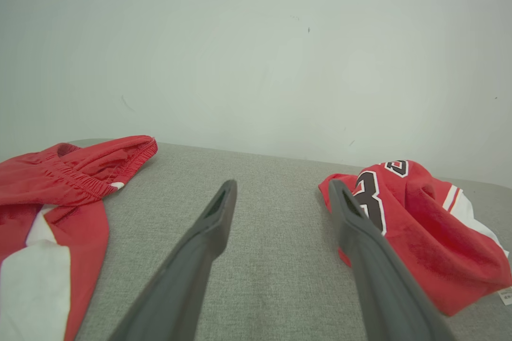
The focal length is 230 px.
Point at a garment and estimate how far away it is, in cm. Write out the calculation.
Location: (451, 252)
Endpoints: (362, 170), (496, 290)
Apparent span = √((496 − 362)² + (290 − 170)²) = 180 px
Actual span ≈ 15.6 cm
Distance from the camera = focal length × actual span ÷ apparent span = 230 × 15.6 ÷ 180 = 19.9 cm
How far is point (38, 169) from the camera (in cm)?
23.2
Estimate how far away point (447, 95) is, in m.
0.594
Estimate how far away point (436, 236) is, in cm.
20.0
